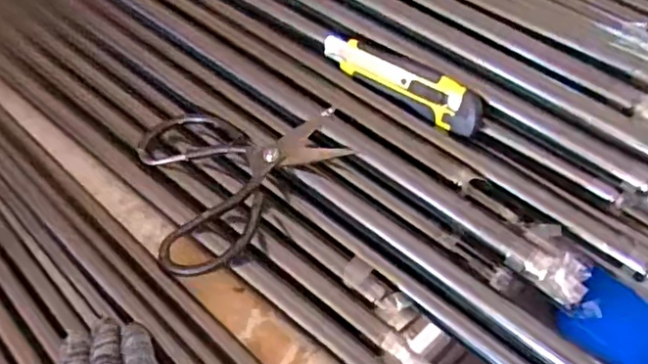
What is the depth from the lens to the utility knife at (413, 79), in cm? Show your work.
Opposite edges: (327, 35), (481, 125)
Real size parallel to the image plane ≈ 16.0 cm
Apparent size = √((481 - 327)² + (125 - 35)²) = 178 px
Focal length ≈ 600 px
Distance from the camera = focal length × real size / apparent size = 600 × 16.0 / 178 = 53.9 cm
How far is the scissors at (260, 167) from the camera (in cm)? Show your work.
Opposite edges: (135, 152), (354, 152)
Real size parallel to the image plane ≈ 18.4 cm
Apparent size = 354 - 135 = 219 px
Distance from the camera = focal length × real size / apparent size = 600 × 18.4 / 219 = 50.4 cm
